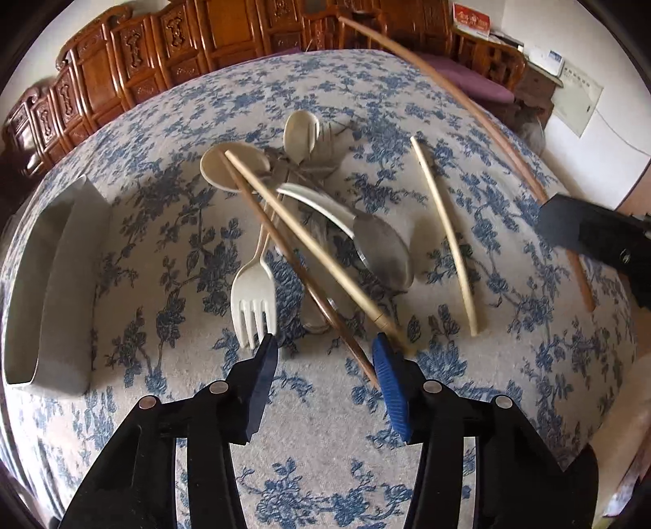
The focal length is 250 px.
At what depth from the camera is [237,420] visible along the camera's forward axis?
0.064 metres

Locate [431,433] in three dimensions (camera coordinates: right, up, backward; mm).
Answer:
(29, -43, -54)

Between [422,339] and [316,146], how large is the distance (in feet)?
0.608

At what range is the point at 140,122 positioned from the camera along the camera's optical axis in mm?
309

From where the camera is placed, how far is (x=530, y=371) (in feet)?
0.369

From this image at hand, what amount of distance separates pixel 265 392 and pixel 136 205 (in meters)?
0.230

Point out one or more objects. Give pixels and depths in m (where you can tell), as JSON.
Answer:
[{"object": "light chopstick", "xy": [309, 240], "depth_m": 0.138}, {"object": "white organizer box", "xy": [53, 285]}, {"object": "cream fork", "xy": [253, 299], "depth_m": 0.124}, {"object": "blue-flowered tablecloth", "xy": [325, 440], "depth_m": 0.107}, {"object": "metal spoon", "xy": [382, 248], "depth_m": 0.142}, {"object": "brown chopstick", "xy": [301, 271], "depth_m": 0.142}]

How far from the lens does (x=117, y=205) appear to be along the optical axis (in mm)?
197

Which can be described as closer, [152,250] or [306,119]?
[152,250]

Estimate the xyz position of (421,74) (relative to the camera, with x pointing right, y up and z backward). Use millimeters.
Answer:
(189, 396, -341)

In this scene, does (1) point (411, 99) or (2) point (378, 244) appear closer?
(2) point (378, 244)

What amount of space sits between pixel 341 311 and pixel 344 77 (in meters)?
0.383

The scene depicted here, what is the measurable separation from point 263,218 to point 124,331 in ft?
0.430

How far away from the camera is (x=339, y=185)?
0.184m

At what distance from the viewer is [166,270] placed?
15.5cm

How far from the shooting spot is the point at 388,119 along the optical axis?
236mm

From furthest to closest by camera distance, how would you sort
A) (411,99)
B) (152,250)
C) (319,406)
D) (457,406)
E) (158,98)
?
(158,98) → (411,99) → (152,250) → (319,406) → (457,406)

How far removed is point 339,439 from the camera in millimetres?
107
